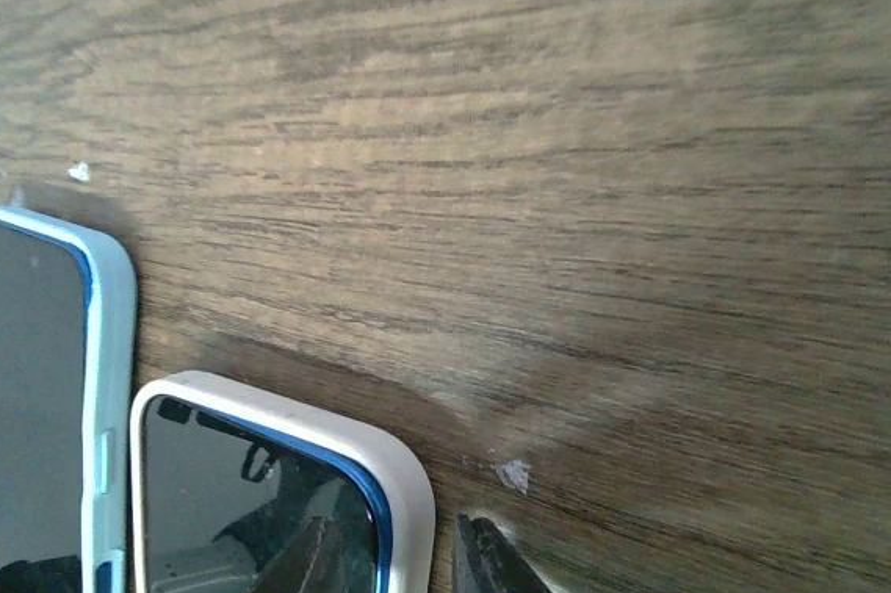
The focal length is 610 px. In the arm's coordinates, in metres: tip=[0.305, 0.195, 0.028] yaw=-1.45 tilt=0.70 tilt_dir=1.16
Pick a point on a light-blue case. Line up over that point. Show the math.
Light-blue case: at (110, 318)
Spot straight below the gripper: (408, 547)
Gap right in the image ≈ -0.090 m
Gap up in the image ≈ 0.032 m
Image right, in the arm's axes = (cos(yaw), sin(yaw)) = (cos(-1.45), sin(-1.45)) = (0.121, -0.993)
Image up, in the arm's axes = (-sin(yaw), cos(yaw)) = (0.993, 0.121)
Move = gap right * image right + gap up * image up = -0.090 * (0.121, -0.993) + 0.032 * (0.993, 0.121) = (0.021, 0.093) m
Goal = tip + move = (0.305, 0.195) + (0.021, 0.093) = (0.326, 0.288) m
Length of the move = sqrt(0.021^2 + 0.093^2) = 0.095 m
Lined up already (within 0.02 m)? 0.095 >= 0.02, so no
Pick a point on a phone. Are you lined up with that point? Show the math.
Phone: at (47, 280)
Spot straight below the gripper: (408, 547)
Gap right in the image ≈ -0.112 m
Gap up in the image ≈ 0.041 m
Image right, in the arm's axes = (cos(yaw), sin(yaw)) = (cos(-1.45), sin(-1.45)) = (0.121, -0.993)
Image up, in the arm's axes = (-sin(yaw), cos(yaw)) = (0.993, 0.121)
Move = gap right * image right + gap up * image up = -0.112 * (0.121, -0.993) + 0.041 * (0.993, 0.121) = (0.027, 0.116) m
Goal = tip + move = (0.305, 0.195) + (0.027, 0.116) = (0.332, 0.311) m
Length of the move = sqrt(0.027^2 + 0.116^2) = 0.119 m
Lined up (within 0.02 m)? 0.119 >= 0.02, so no
